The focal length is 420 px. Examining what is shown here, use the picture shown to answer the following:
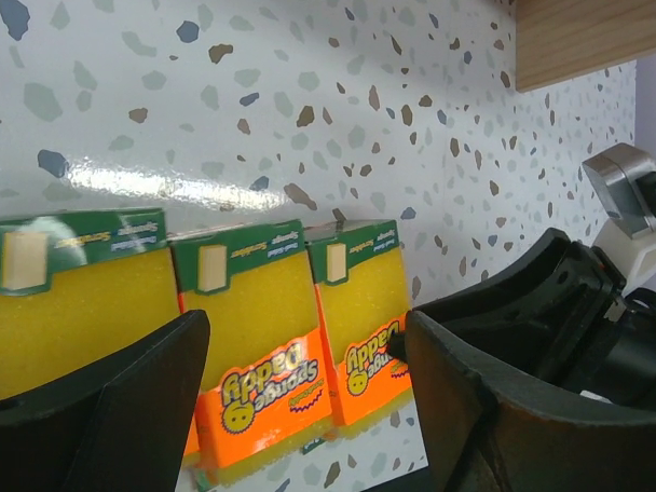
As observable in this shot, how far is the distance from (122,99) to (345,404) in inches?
8.54

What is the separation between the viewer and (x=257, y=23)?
0.942 ft

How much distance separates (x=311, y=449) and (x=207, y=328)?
20.9 cm

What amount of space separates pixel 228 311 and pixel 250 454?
0.243ft

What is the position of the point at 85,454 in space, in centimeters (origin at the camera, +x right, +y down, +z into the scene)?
(-4.2, 3.6, 7.1)

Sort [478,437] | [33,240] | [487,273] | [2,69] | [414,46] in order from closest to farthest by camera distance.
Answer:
1. [478,437]
2. [33,240]
3. [2,69]
4. [414,46]
5. [487,273]

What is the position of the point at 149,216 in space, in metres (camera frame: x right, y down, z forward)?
(-0.077, -0.013, 0.182)

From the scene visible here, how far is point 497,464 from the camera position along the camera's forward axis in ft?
0.234

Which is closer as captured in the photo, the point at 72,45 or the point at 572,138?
the point at 72,45

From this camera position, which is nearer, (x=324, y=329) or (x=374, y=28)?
(x=324, y=329)

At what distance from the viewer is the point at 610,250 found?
0.759 ft

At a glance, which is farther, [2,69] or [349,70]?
[349,70]

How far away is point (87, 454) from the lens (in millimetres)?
72

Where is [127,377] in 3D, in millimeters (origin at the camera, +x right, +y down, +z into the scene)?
(-42, 27, 87)

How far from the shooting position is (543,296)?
22.3cm

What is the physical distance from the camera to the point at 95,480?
0.244 ft

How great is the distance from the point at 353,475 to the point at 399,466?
0.178 ft

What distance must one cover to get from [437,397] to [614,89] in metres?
0.754

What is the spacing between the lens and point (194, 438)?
0.194 meters

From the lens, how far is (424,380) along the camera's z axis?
12.1 centimetres

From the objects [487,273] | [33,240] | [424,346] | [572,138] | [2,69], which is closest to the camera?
[424,346]

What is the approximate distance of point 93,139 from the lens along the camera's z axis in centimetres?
22.8

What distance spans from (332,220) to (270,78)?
11.2 cm
